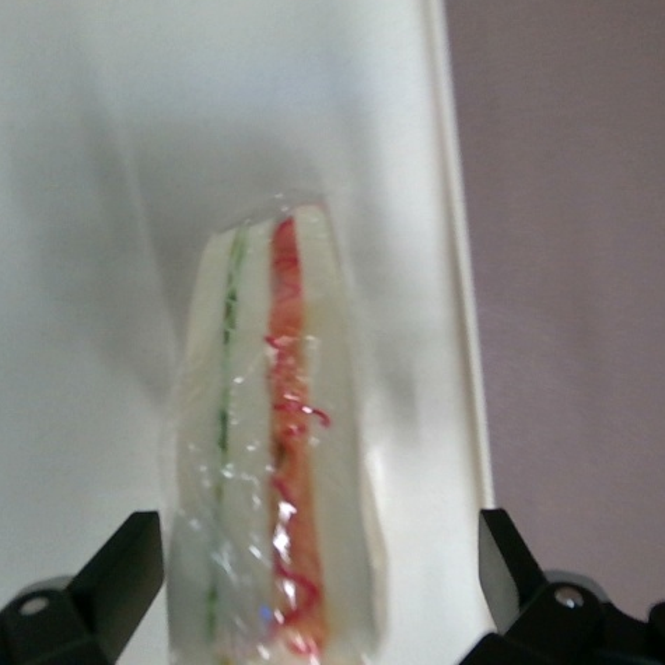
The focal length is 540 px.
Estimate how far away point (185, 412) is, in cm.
15.0
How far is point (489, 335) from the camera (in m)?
0.21
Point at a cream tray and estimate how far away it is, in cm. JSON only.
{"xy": [45, 203], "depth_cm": 20.1}
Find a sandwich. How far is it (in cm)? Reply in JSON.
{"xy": [272, 455], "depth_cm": 13.9}
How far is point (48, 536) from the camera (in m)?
0.22
